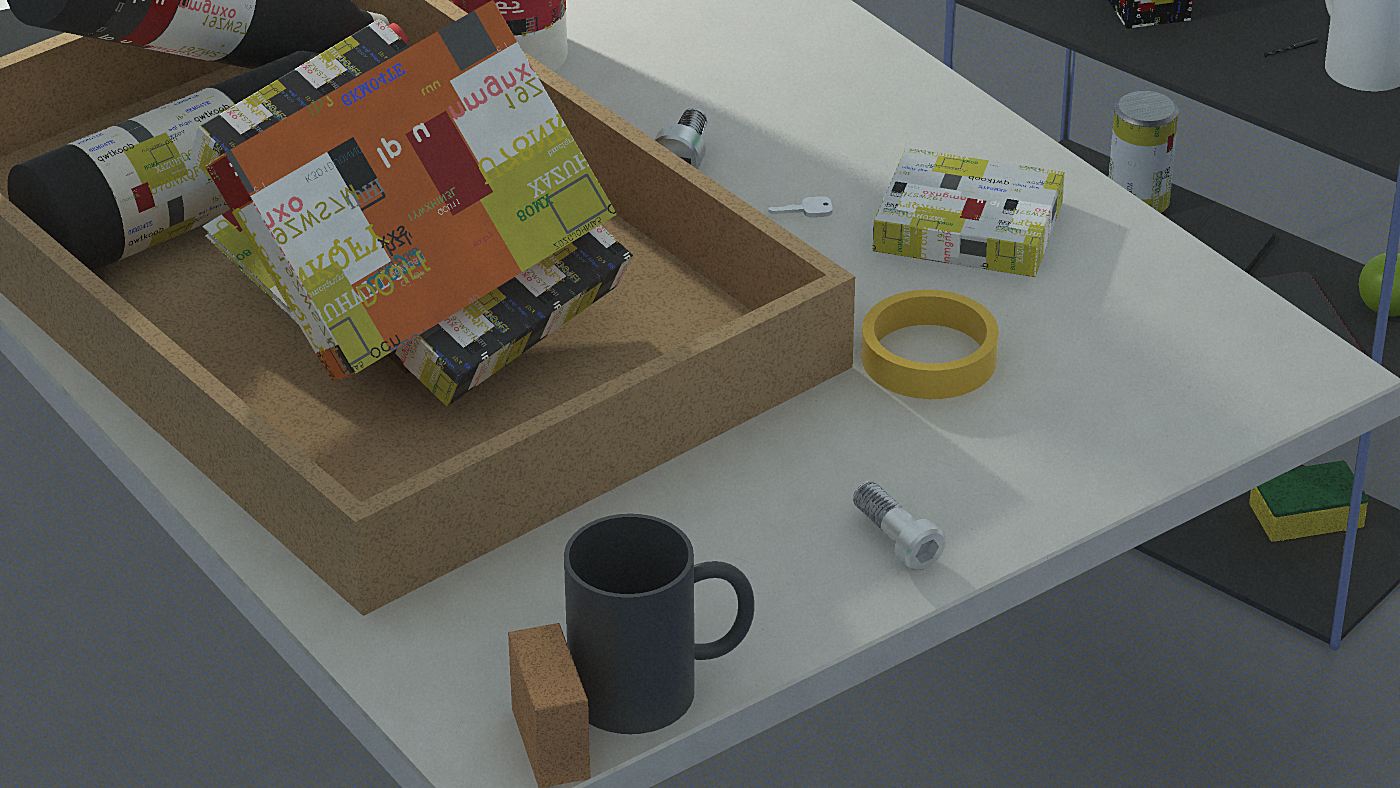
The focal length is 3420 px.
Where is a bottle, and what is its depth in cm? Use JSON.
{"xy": [205, 25], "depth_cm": 241.1}
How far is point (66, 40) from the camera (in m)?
2.496
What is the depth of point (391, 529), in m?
2.081
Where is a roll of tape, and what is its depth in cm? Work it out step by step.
Location: (929, 374)
Opposite edges: (862, 344), (997, 344)
Span in the image = 997 − 862 = 135 px
True span ≈ 9.0 cm
Distance = focal length × true span ÷ span in the image = 3420 × 9.0 ÷ 135 = 228.0 cm
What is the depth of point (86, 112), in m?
2.536
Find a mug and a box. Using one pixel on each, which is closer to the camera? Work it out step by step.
Mug: at (640, 619), depth ≈ 196.4 cm
Box: at (411, 191), depth ≈ 221.2 cm
Comparison: 196.4 < 221.2
Closer: mug
